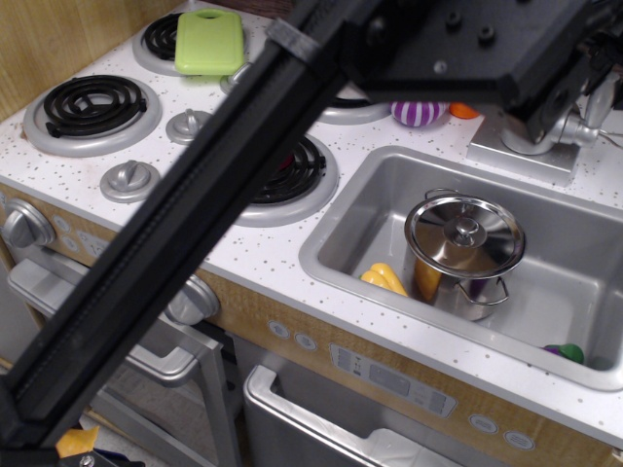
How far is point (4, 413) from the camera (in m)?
0.190
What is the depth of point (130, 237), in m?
0.188
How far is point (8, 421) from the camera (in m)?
0.188
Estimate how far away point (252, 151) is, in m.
0.181
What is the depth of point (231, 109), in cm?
18.5
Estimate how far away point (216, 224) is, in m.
0.189
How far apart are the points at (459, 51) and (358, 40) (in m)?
0.030
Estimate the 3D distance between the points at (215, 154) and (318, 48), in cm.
4.4
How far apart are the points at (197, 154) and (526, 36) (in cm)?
10.2
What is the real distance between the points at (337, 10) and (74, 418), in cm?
15.7
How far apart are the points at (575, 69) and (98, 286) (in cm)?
17.2
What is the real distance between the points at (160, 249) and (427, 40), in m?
0.104
